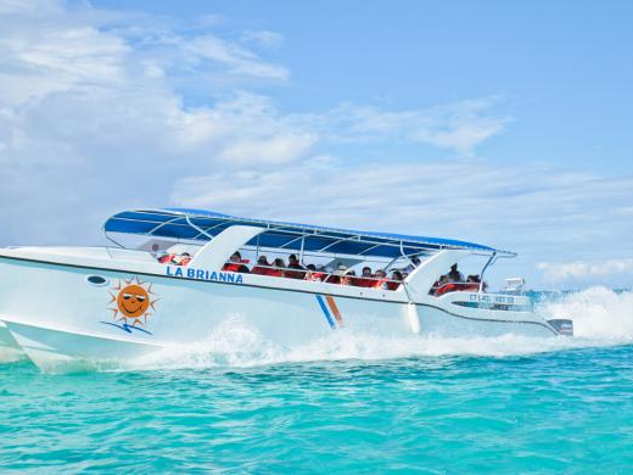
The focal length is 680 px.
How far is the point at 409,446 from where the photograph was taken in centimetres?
804

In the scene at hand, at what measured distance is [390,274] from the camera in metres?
17.2

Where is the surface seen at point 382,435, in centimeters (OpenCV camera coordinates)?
(83, 248, 855)

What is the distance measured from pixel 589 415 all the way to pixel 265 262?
8.08 m

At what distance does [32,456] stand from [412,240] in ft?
36.1

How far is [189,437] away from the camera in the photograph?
867cm

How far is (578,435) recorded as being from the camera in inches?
332

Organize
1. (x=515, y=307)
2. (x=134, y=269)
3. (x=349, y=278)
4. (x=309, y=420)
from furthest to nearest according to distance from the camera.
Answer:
(x=515, y=307) > (x=349, y=278) > (x=134, y=269) > (x=309, y=420)

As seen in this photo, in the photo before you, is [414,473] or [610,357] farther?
[610,357]

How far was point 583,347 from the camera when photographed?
1860cm

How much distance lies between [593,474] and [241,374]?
741 cm

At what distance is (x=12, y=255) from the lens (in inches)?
491

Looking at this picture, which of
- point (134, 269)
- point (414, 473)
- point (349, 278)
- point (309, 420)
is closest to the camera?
point (414, 473)

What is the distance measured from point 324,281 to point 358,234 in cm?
171

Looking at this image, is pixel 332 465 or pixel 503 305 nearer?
pixel 332 465

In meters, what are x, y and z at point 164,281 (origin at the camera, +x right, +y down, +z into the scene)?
(-2.92, 0.86, 13.21)

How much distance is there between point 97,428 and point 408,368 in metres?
6.65

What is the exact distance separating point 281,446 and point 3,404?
564cm

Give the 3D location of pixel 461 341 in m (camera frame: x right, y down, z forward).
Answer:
(3.58, 2.56, 16.73)

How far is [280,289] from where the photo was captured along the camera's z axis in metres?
14.2

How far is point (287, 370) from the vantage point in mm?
13340

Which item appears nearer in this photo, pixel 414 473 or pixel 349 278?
pixel 414 473

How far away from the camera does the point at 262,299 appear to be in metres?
14.0
